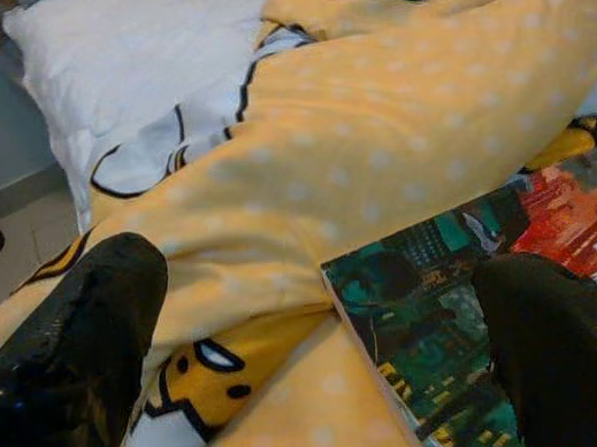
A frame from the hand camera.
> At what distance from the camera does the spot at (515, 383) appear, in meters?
0.088
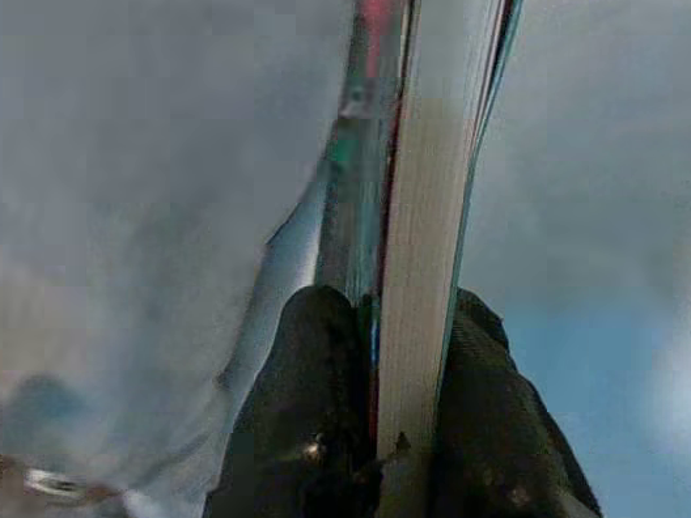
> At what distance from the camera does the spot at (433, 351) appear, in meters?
0.064
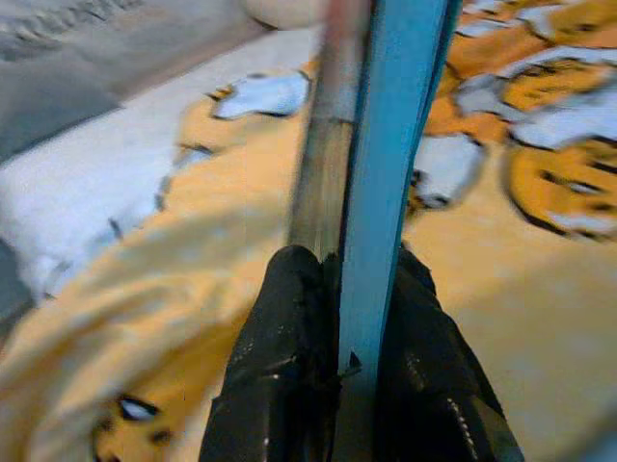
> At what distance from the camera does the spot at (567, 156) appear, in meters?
0.292
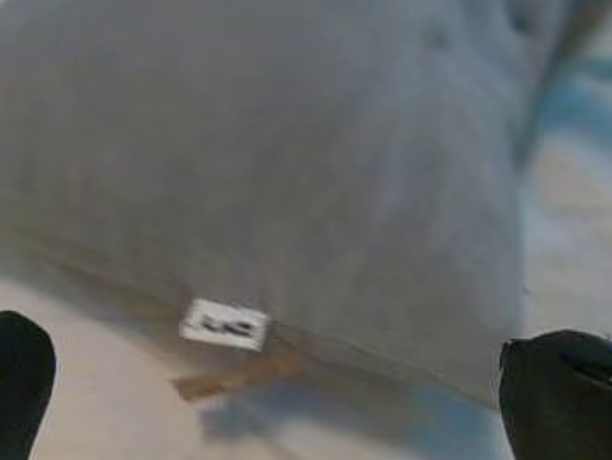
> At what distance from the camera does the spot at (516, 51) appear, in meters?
0.252
